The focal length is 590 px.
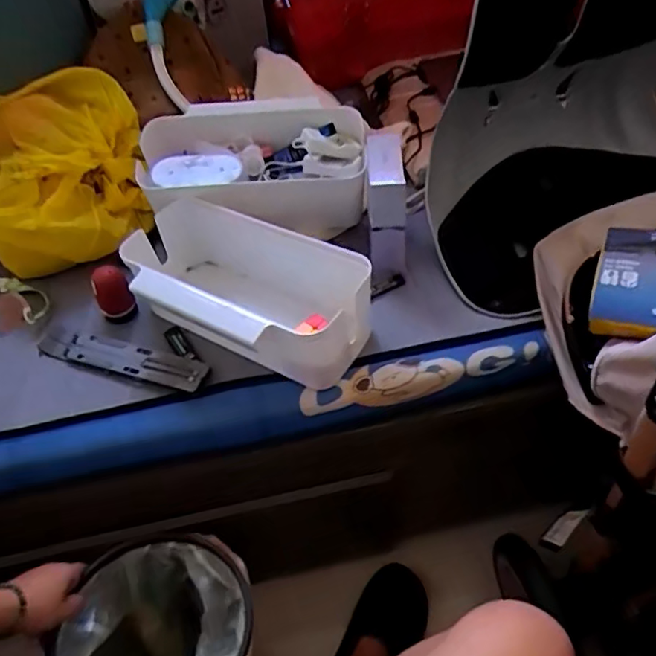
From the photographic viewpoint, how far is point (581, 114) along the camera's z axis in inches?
39.57

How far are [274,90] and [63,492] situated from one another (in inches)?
31.55

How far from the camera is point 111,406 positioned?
0.758 metres

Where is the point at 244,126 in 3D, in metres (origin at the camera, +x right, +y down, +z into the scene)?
(-0.131, -0.314, 0.921)

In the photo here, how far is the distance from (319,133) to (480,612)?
2.235 ft

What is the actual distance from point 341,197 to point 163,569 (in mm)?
570

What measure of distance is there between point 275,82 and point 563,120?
52.6cm

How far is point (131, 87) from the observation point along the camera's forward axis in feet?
3.221

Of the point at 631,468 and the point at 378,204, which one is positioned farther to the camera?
the point at 378,204

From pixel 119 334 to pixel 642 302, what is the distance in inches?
26.29

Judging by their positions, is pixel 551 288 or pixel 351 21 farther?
pixel 351 21

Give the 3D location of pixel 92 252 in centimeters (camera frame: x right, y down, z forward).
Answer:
(-35.1, -11.3, 88.0)

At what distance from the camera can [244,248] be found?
880 mm

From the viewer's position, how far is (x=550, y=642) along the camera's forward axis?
487 mm

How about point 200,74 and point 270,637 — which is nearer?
point 200,74

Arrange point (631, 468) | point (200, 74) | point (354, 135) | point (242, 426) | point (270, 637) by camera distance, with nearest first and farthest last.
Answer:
1. point (631, 468)
2. point (242, 426)
3. point (354, 135)
4. point (200, 74)
5. point (270, 637)

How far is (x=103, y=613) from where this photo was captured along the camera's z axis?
740 millimetres

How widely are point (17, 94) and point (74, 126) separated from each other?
10.1cm

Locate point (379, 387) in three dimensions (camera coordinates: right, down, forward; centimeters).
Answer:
(6.6, 7.6, 75.7)

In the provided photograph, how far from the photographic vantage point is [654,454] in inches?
20.71

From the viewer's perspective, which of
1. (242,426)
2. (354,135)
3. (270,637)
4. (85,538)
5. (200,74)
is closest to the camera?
(242,426)

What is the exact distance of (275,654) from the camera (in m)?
1.225

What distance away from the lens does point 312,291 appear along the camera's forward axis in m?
0.870
